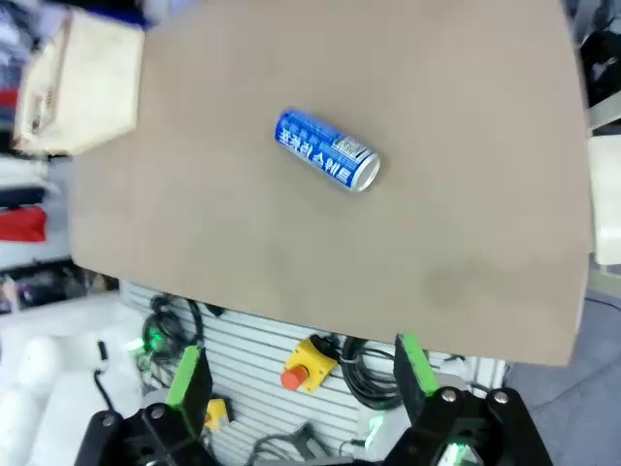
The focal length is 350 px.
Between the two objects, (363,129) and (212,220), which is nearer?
(363,129)

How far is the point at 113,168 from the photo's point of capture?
724 millimetres

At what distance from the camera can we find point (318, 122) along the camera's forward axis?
1.309 ft

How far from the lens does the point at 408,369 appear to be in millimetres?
115

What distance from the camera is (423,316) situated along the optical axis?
397 mm

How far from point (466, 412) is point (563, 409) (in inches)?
59.19

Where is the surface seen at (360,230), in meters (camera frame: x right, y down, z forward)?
(0.062, -0.014, 0.429)

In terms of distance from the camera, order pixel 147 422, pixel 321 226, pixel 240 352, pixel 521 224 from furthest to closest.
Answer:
1. pixel 240 352
2. pixel 321 226
3. pixel 521 224
4. pixel 147 422

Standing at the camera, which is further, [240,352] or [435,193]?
[240,352]

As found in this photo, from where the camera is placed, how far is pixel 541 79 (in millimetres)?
297

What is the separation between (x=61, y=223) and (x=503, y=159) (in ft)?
8.88

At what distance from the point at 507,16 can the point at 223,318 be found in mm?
773

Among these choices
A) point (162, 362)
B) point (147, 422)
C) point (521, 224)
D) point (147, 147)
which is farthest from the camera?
point (162, 362)

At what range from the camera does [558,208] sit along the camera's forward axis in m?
0.31

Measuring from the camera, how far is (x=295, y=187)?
47.2 cm

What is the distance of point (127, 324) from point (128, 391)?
0.24 meters

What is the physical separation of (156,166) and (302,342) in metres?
0.44

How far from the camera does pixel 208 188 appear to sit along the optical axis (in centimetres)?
55.7

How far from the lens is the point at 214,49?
533 mm

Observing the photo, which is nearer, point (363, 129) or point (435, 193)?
point (435, 193)

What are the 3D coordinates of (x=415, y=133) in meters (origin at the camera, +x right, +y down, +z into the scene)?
(0.124, -0.127, 0.382)

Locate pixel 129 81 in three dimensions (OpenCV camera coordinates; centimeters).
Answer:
(-39.8, -35.4, 63.6)

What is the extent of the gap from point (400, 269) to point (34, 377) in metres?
0.83
